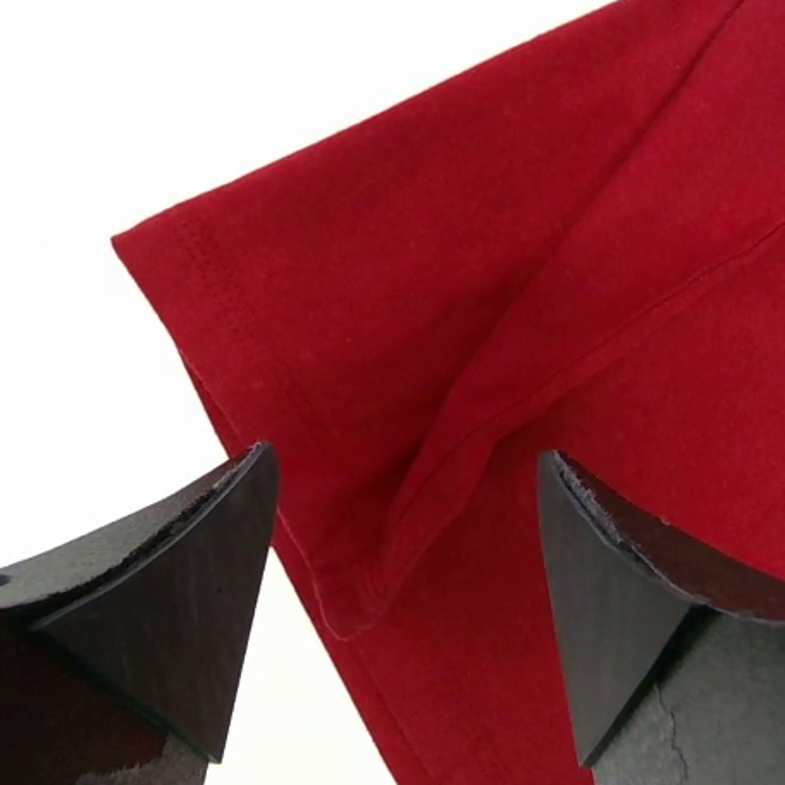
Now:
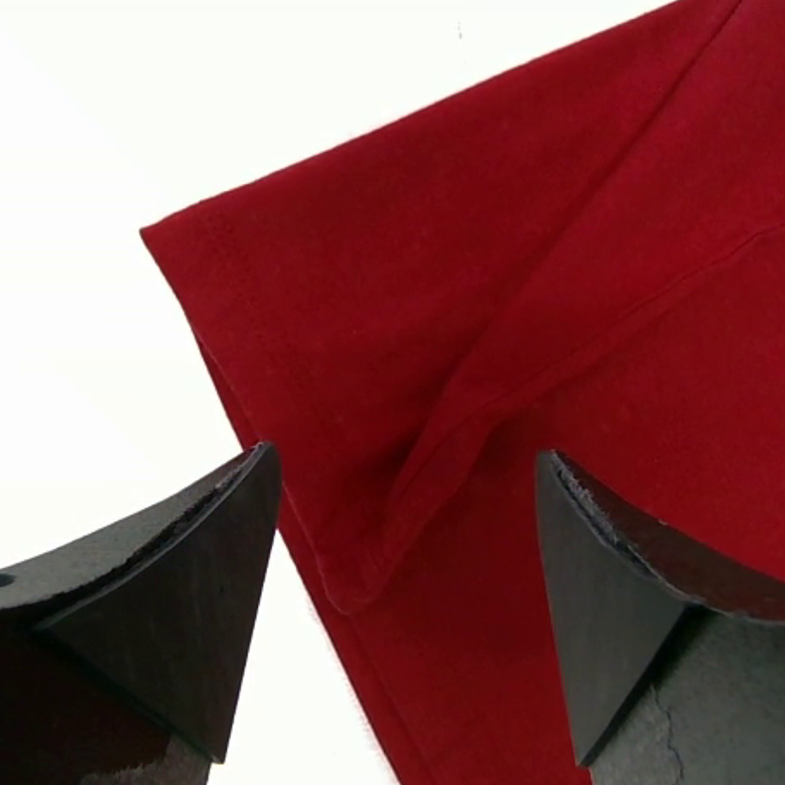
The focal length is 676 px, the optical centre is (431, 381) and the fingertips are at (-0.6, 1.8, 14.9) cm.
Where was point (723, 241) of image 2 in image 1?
[746, 232]
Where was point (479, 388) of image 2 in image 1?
[483, 398]
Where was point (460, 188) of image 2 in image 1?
[458, 182]
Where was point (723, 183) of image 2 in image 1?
[747, 168]
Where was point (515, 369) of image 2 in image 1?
[521, 376]
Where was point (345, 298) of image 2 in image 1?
[336, 305]
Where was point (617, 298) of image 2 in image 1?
[630, 298]
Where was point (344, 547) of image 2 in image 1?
[342, 569]
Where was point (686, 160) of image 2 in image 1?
[706, 145]
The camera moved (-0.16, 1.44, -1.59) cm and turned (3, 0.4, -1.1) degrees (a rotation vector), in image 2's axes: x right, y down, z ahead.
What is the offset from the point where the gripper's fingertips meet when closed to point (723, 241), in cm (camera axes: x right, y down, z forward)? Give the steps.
In image 1: (746, 232)
Lens distortion: small
Corrected for the turn = (746, 232) rotated by (-3, -0.4, 1.1) degrees = (740, 275)
Disparity in y = 275 - 241 = 34 px
Pixels from centre = 275 - 381 = -106 px
Depth = (focal length * move down - pixels from centre * move ahead) / disparity = (676 * 1.44 - (-106) * (-1.59)) / 34 = (973.44 - 168.54) / 34 = 804.9 / 34 = 23.7 cm
Right of the camera = (x - centre x) * depth / focal length = (723 - 431) * 23.7 / 676 = 10.2 cm
Down from the camera = (y - centre y) * depth / focal length = (241 - 381) * 23.7 / 676 = -4.9 cm
From the fingertips = (right, down, depth) - fingertips = (10.2, -4.9, 23.7) - (-0.6, 1.8, 14.9) = (10.8, -6.7, 8.8) cm
If I closed now, would that point be between the fingertips? no
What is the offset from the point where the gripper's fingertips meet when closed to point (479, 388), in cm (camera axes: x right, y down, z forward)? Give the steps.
In image 1: (483, 398)
Lens distortion: small
Corrected for the turn = (483, 398) rotated by (-3, -0.4, 1.1) degrees = (478, 434)
Disparity in y = 434 - 388 = 46 px
Pixels from centre = 434 - 381 = 53 px
Depth = (focal length * move down - pixels from centre * move ahead) / disparity = (676 * 1.44 - 53 * (-1.59)) / 46 = (973.44 - (-84.27)) / 46 = 1057.71 / 46 = 23.0 cm
Right of the camera = (x - centre x) * depth / focal length = (479 - 431) * 23.0 / 676 = 1.6 cm
Down from the camera = (y - centre y) * depth / focal length = (388 - 381) * 23.0 / 676 = 0.2 cm
From the fingertips = (right, down, depth) - fingertips = (1.6, 0.2, 23.0) - (-0.6, 1.8, 14.9) = (2.2, -1.6, 8.1) cm
If I closed now, would that point be between the fingertips? no
